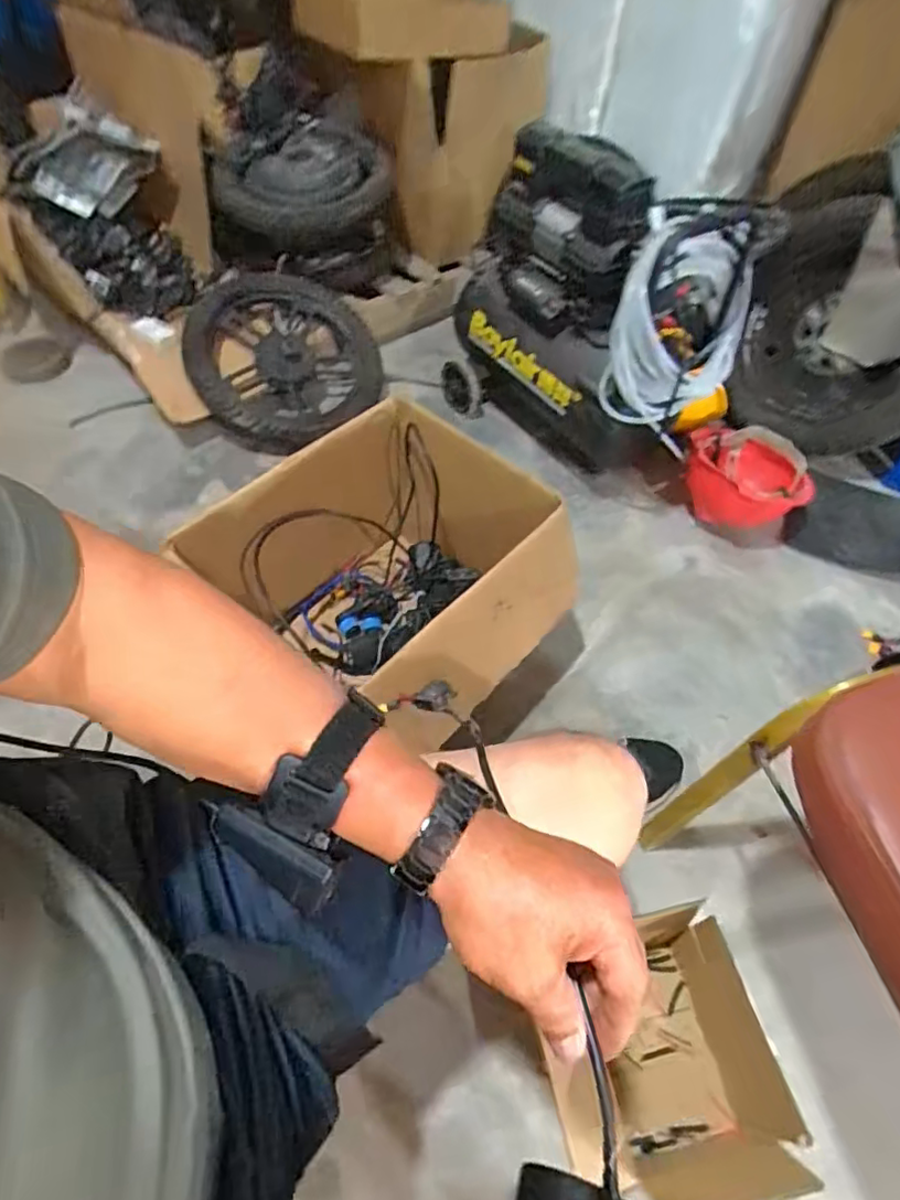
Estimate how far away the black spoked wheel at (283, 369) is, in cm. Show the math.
Edge pixels: (182, 360), (382, 360)
Physical span ≈ 41.0 cm
Span in pixels = 382 − 182 = 200 px
Focal length ≈ 640 px
Depth = focal length × physical span ÷ span in pixels = 640 × 41.0 ÷ 200 = 131.2 cm
